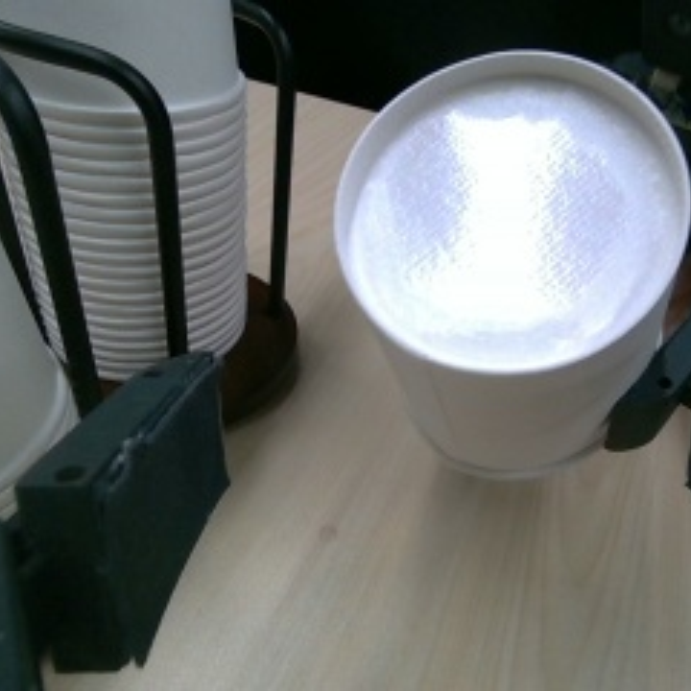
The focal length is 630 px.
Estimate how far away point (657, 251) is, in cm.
9.1
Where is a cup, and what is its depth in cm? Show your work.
Location: (513, 205)
Endpoints: (374, 329), (686, 180)
Span in the image = √((686 - 374)² + (329 - 180)²) = 346 px
True span ≈ 5.1 cm
Distance = focal length · true span / span in the image = 630 · 5.1 / 346 = 9.3 cm
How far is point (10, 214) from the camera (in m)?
0.193
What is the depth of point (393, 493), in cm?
21.9
